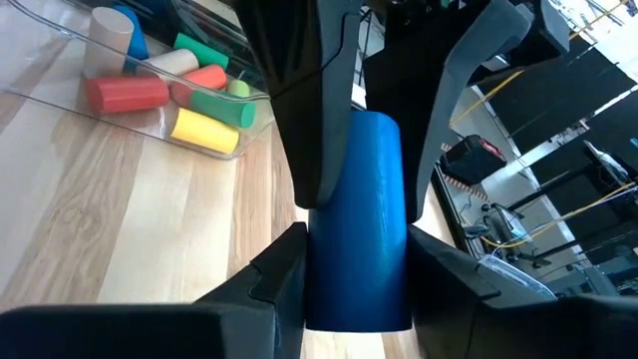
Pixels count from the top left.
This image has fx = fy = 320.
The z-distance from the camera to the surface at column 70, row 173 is 0.244 m.
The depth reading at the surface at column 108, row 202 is 0.249 m.
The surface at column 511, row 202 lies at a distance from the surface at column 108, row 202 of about 4.017 m.
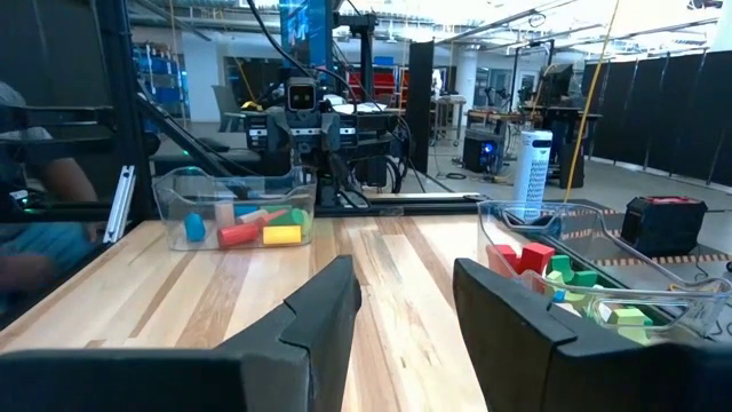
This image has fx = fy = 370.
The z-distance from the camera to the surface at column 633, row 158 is 5.412 m.
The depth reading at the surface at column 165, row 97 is 4.523 m.
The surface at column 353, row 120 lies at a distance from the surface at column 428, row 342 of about 0.382 m.
